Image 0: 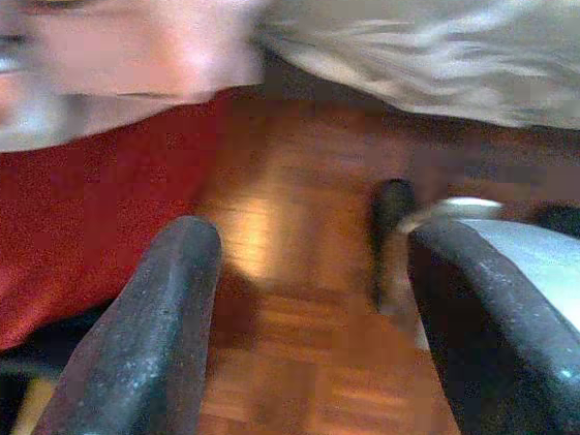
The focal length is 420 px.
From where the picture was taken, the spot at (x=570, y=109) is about 37.8 cm away.
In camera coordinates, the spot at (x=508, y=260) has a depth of 7.5 cm.
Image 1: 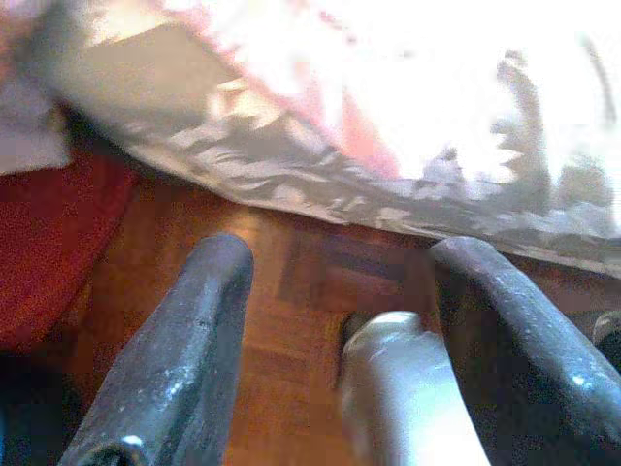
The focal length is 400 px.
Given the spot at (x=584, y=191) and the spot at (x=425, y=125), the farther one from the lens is the spot at (x=584, y=191).
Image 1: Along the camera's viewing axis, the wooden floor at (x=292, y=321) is 64.8 cm out.
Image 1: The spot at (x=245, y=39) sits 22.0 cm from the camera.
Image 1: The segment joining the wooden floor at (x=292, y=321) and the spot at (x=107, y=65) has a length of 48.5 cm.
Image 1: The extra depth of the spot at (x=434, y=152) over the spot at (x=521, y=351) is 18.4 cm.
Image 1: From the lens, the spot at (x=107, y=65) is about 25.0 cm away.
